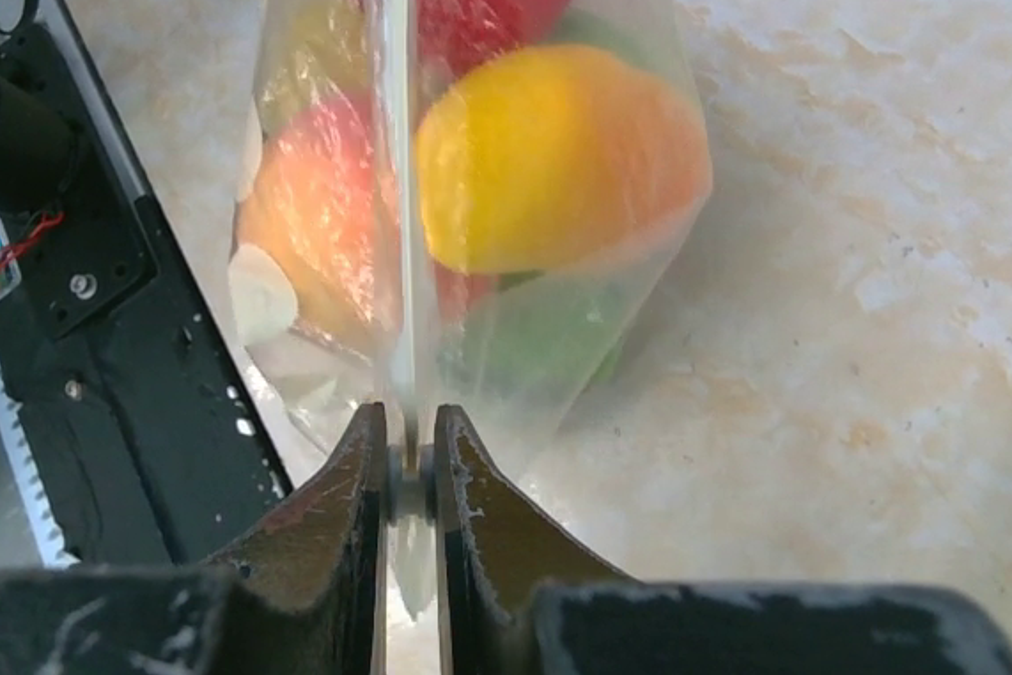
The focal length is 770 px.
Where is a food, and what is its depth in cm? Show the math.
Location: (560, 137)
Endpoints: (546, 47), (576, 263)
Apparent size = √((576 − 546)² + (263 − 47)²) = 218 px
True size ≈ 5.0 cm
Distance from the camera = focal length × true size ÷ apparent size = 770 × 5.0 ÷ 218 = 17.7 cm
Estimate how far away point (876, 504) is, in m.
0.274
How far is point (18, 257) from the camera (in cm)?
41.8
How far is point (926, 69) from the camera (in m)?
0.304
